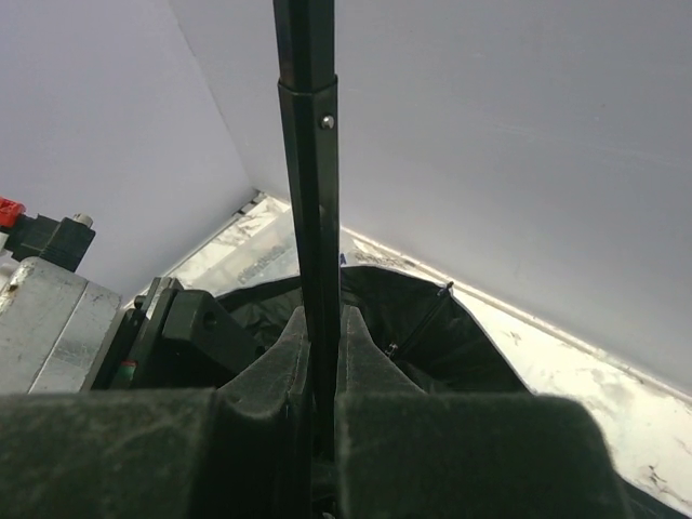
distance camera point (579, 136)
Measure in mm.
Answer: Maybe 331 mm.
Give an estimate of the distance between point (579, 136) and point (456, 118). Measure in mm.
Answer: The distance is about 110 mm.
Of point (456, 118) and point (482, 412), which lies nearer to the camera?
Answer: Point (482, 412), by the look of it.
Straight-line distance, point (501, 264) to point (545, 263)? Measure in mm.
Answer: Around 56 mm, point to point.
What distance separates point (87, 56) from the camera? Measure in mm.
Answer: Roughly 538 mm from the viewpoint.
Depth reading at point (501, 264)? Measure in mm.
Answer: Approximately 492 mm.
Quick check: how far is point (66, 87) from point (87, 56)? Measure in mm.
Answer: Looks like 47 mm.
Is the gap between the camera and point (545, 263) smaller than 700 mm? Return a boolean.
Answer: True
